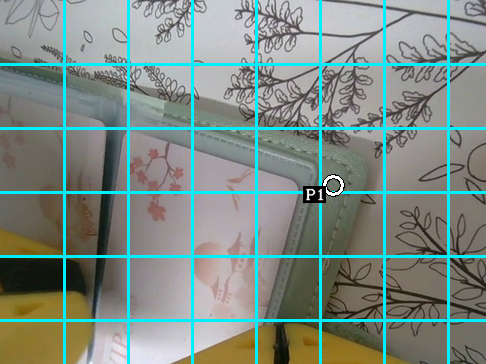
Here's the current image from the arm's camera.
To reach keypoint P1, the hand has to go right.
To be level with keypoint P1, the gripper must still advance 1 cm.
